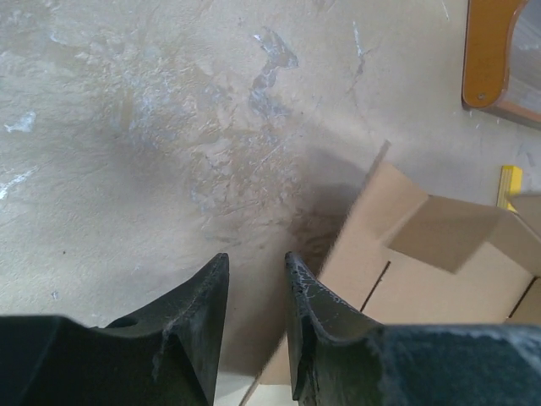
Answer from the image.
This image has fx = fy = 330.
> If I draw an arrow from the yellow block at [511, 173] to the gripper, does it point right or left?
left
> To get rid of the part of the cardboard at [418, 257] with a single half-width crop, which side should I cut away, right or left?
right
